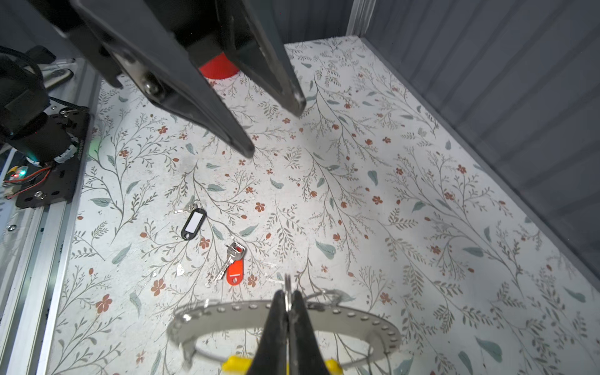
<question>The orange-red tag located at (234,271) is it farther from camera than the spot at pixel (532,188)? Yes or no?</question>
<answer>no</answer>
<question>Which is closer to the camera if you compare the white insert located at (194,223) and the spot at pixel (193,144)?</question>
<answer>the white insert located at (194,223)</answer>
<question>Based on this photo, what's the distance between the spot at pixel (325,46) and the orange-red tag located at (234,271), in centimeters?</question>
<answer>62.1 centimeters</answer>
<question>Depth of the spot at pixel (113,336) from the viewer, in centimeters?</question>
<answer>24.9 centimeters</answer>
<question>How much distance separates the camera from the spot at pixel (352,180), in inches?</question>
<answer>15.0 inches</answer>
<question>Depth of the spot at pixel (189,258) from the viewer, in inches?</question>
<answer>11.7 inches</answer>
